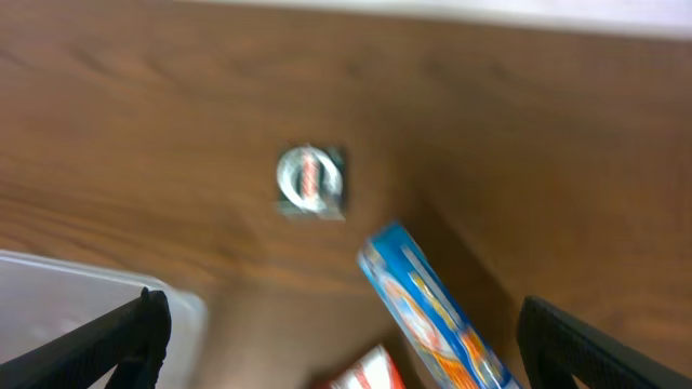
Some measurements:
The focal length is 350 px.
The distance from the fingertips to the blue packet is 16.2 centimeters.
